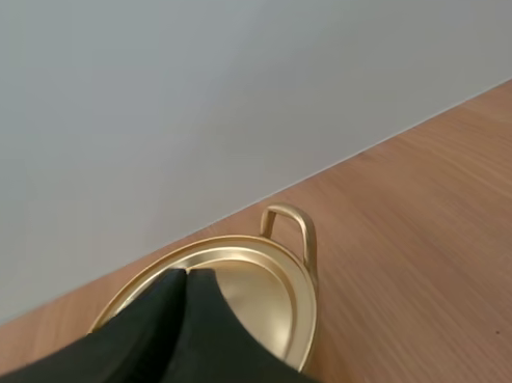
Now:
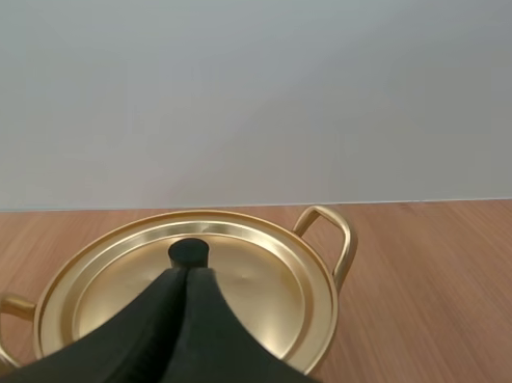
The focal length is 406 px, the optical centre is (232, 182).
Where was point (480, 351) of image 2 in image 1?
[461, 265]
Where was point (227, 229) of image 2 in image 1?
[203, 257]
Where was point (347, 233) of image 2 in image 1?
[302, 223]
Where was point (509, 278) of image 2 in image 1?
[470, 185]
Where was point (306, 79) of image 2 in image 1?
[224, 88]
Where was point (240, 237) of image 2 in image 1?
[216, 259]
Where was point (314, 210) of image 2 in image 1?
[269, 210]
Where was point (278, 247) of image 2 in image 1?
[252, 254]
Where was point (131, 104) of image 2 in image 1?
[83, 177]
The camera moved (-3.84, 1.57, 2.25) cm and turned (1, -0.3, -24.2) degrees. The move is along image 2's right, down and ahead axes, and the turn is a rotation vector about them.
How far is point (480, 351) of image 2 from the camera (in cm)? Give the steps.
In image 1: (461, 265)
Lens distortion: small
Corrected for the turn = (461, 265) rotated by (-1, 0.3, 24.2) degrees = (409, 360)
Disparity in x = 409 - 480 = -71 px
Pixels from centre = 409 - 232 = 177 px
Depth = (focal length × move right - pixels from centre × move ahead) / disparity = (406 × (-3.84) - 177 × 2.25) / (-71) = (-1559.04 - 398.25) / (-71) = -1957.29 / (-71) = 27.6 cm
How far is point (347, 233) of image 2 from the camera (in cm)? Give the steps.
In image 1: (302, 223)
Lens distortion: small
Corrected for the turn = (302, 223) rotated by (-1, 0.3, 24.2) degrees = (280, 256)
Disparity in x = 280 - 347 = -67 px
Pixels from centre = 280 - 232 = 48 px
Depth = (focal length × move right - pixels from centre × move ahead) / disparity = (406 × (-3.84) - 48 × 2.25) / (-67) = (-1559.04 - 108) / (-67) = -1667.04 / (-67) = 24.9 cm
